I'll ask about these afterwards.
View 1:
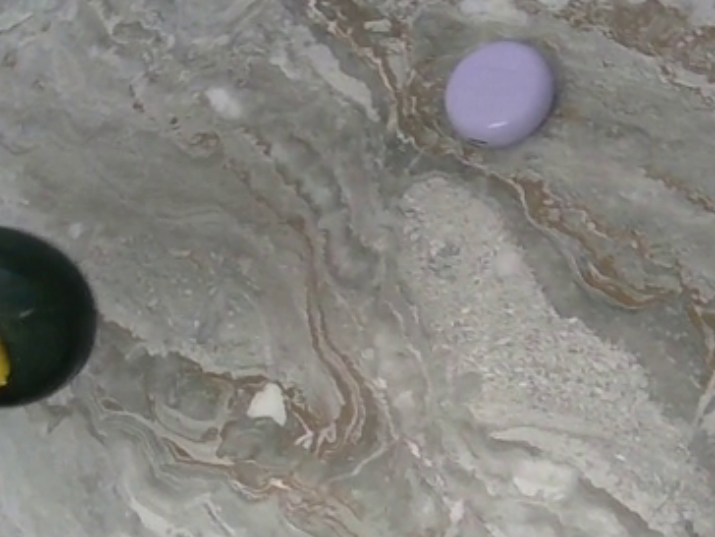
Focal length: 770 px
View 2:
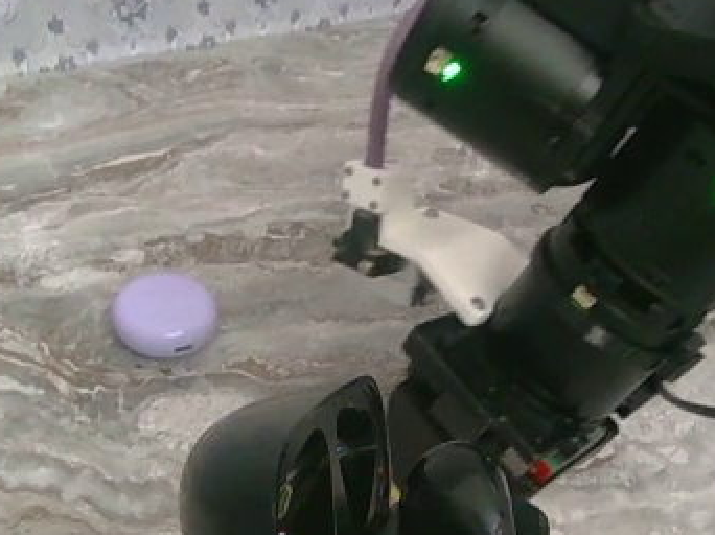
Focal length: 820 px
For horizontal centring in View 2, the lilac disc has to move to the right.
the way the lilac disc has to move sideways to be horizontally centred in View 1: left.
